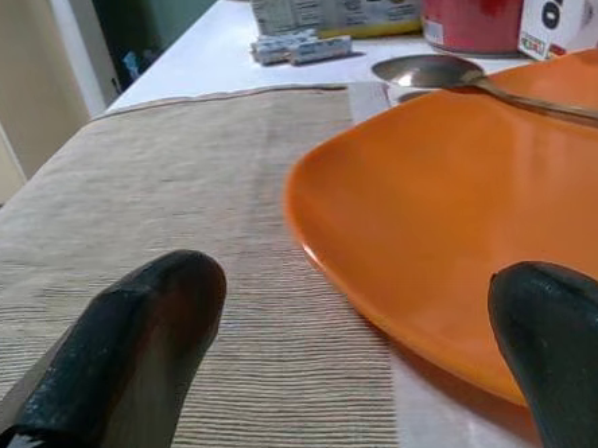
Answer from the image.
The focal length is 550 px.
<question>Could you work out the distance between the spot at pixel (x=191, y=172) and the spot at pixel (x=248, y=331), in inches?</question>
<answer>4.6</answer>
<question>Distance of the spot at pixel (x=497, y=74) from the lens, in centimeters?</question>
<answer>27.0</answer>
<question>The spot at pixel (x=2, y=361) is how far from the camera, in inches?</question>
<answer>6.2</answer>
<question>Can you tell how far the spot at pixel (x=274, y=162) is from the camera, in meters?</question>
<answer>0.252</answer>
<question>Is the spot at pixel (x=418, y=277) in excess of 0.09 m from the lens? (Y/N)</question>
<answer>Y</answer>
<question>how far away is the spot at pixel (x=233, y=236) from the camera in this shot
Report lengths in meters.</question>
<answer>0.202</answer>
